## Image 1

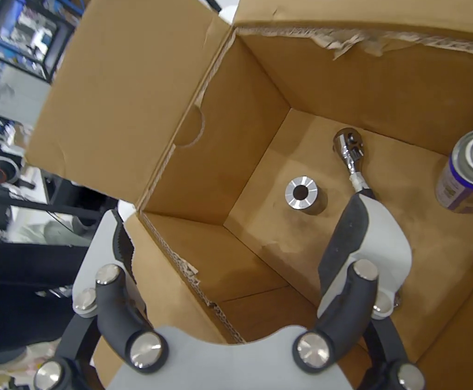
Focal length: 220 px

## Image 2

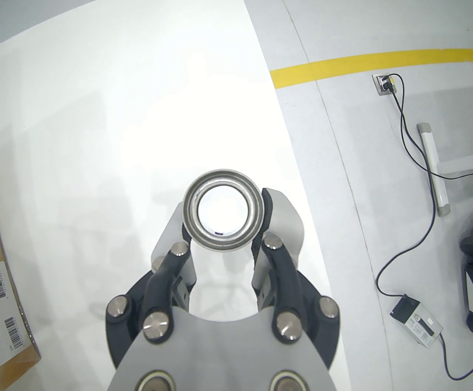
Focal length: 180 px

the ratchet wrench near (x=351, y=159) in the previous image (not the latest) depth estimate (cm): 25.8
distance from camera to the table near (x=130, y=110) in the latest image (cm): 18.5
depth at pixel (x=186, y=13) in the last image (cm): 19.1
